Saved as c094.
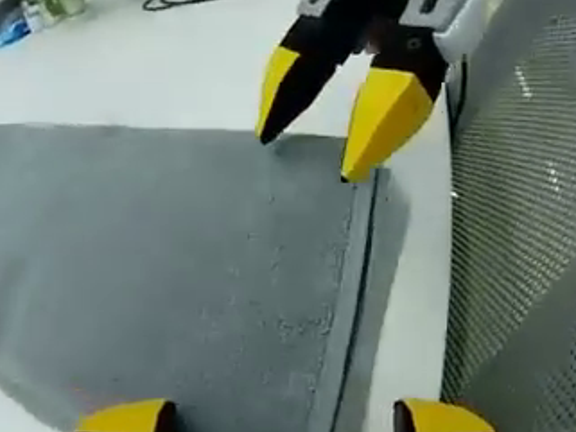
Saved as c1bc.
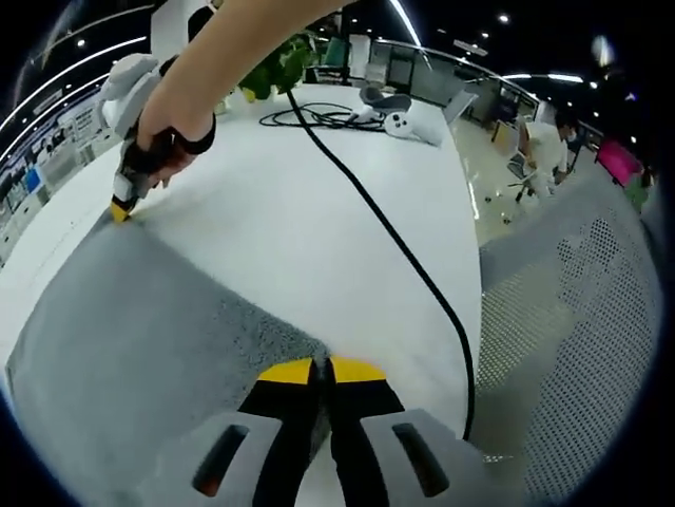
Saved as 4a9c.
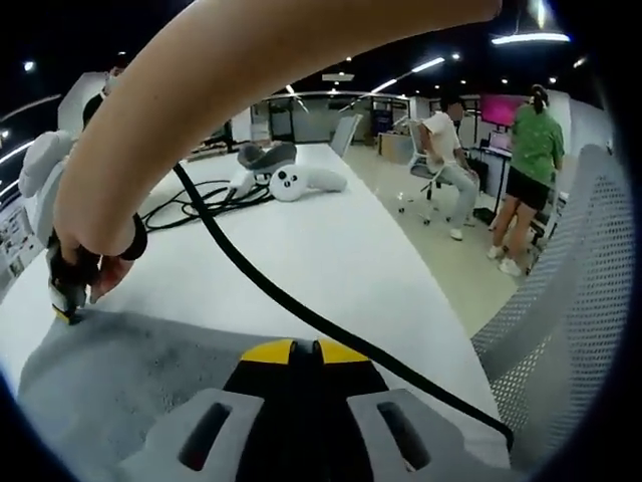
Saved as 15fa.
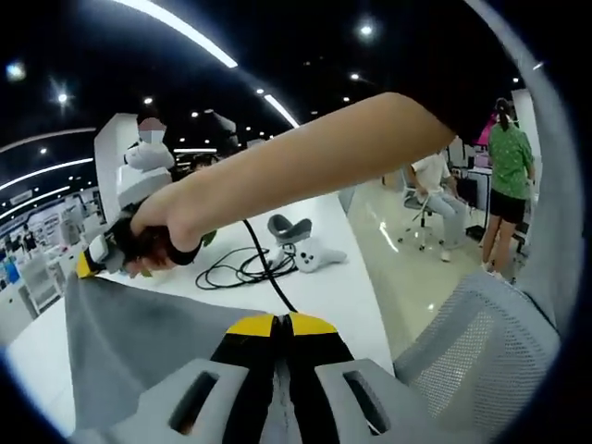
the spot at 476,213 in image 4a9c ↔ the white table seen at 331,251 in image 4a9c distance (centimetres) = 303.7
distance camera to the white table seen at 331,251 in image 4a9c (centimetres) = 21.9
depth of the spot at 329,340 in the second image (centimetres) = 13.7
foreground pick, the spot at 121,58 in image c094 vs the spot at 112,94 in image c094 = spot at 112,94 in image c094
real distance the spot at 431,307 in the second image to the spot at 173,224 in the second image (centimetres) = 26.4
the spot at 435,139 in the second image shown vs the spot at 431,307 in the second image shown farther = spot at 435,139 in the second image shown
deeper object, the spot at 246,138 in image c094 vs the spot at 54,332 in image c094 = spot at 246,138 in image c094
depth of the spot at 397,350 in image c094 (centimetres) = 15.2
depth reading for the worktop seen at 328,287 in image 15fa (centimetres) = 42.7
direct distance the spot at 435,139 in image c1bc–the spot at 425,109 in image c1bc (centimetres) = 76.1
